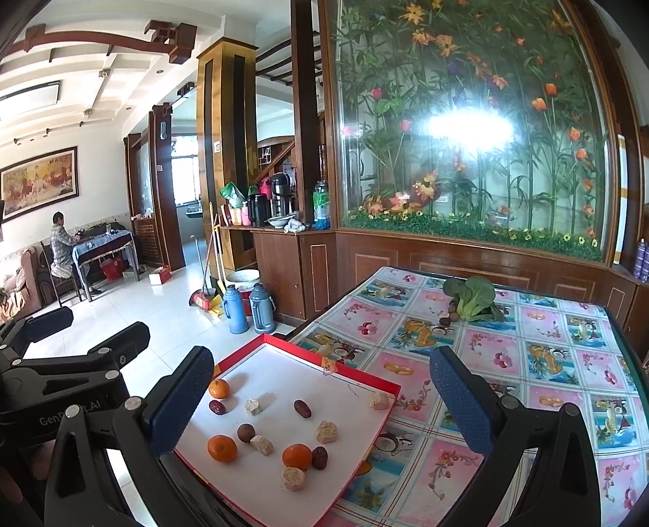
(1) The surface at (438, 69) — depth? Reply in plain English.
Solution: The camera is separated from the surface at (438, 69) by 1.03m.
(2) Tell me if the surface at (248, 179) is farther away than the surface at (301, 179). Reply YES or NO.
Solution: YES
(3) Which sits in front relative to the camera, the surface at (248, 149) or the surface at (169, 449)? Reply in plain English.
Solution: Between the surface at (248, 149) and the surface at (169, 449), the one that comes first in depth is the surface at (169, 449).
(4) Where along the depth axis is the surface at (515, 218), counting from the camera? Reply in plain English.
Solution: From the viewpoint of this photo, the surface at (515, 218) is 1.09m away.
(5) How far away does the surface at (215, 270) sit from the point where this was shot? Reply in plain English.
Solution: The camera sees the surface at (215, 270) at a depth of 2.20m.
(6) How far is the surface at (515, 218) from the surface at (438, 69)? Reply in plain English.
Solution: The vector from the surface at (515, 218) to the surface at (438, 69) has a length of 0.93m.
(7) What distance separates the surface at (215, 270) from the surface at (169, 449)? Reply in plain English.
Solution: Measured point to point, the surface at (215, 270) and the surface at (169, 449) are 2.34m apart.
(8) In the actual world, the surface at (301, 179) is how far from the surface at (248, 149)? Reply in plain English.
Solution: The distance from the surface at (301, 179) to the surface at (248, 149) is 0.81m.
